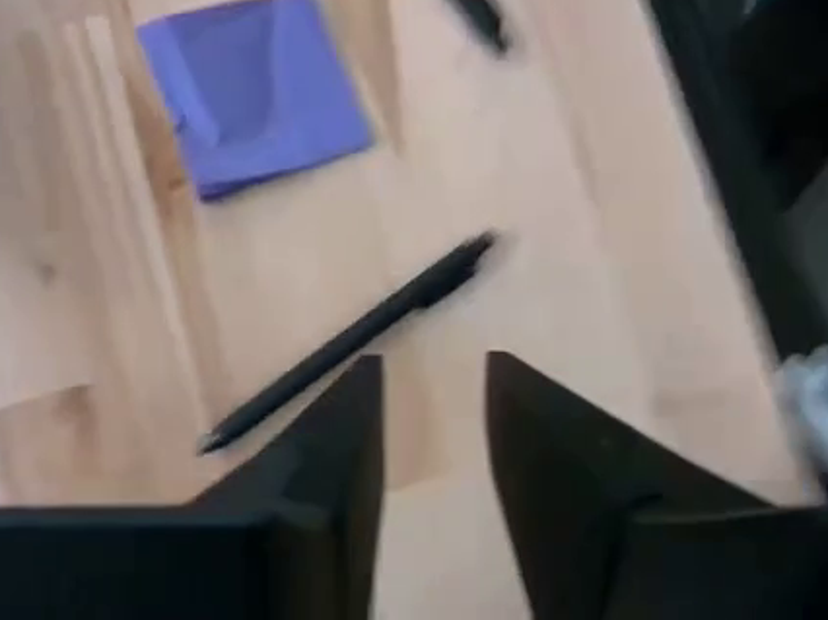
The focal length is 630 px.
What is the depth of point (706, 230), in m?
0.263
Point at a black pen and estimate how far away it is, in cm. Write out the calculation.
Location: (453, 269)
Edge pixels: (201, 454), (494, 240)
Size in pixels = sqrt((494 - 201)^2 + (454 - 240)^2) = 363 px
Physical size: about 14.7 cm
Distance = focal length * physical size / size in pixels = 630 * 14.7 / 363 = 25.5 cm
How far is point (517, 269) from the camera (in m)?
0.260
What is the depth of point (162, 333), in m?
0.257
